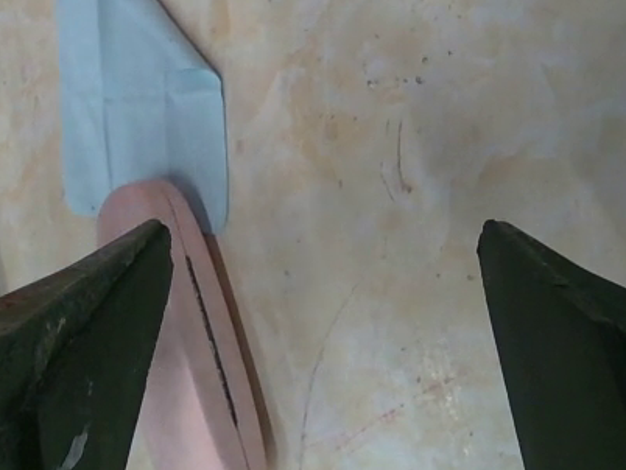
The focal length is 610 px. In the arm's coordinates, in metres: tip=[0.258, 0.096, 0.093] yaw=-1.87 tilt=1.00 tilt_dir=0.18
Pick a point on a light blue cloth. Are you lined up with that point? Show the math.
Light blue cloth: pixel (144, 100)
Going straight down, the gripper lands at: (470, 199)
Gap right in the image ≈ -0.179 m
Gap up in the image ≈ 0.039 m
Image right, in the arm's axes = (cos(yaw), sin(yaw)) = (cos(-1.87), sin(-1.87)) = (-0.295, -0.956)
Image up, in the arm's axes = (-sin(yaw), cos(yaw)) = (0.956, -0.295)
Move = gap right × image right + gap up × image up = -0.179 × (-0.295, -0.956) + 0.039 × (0.956, -0.295) = (0.090, 0.160) m
New position = tip + move = (0.258, 0.096) + (0.090, 0.160) = (0.348, 0.256) m
Length of the move = √(0.090² + 0.160²) = 0.184 m
Lined up (within 0.02 m)? 0.184 ≥ 0.02, so no
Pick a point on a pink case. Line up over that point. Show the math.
Pink case: pixel (198, 422)
Going straight down, the gripper lands at: (470, 199)
Gap right in the image ≈ -0.108 m
Gap up in the image ≈ -0.100 m
Image right, in the arm's axes = (cos(yaw), sin(yaw)) = (cos(-1.87), sin(-1.87)) = (-0.295, -0.956)
Image up, in the arm's axes = (-sin(yaw), cos(yaw)) = (0.956, -0.295)
Move = gap right × image right + gap up × image up = -0.108 × (-0.295, -0.956) + (-0.100) × (0.956, -0.295) = (-0.064, 0.133) m
New position = tip + move = (0.258, 0.096) + (-0.064, 0.133) = (0.194, 0.229) m
Length of the move = √((-0.064)² + 0.133²) = 0.148 m
Lined up before moving (within 0.02 m)? 0.148 ≥ 0.02, so no
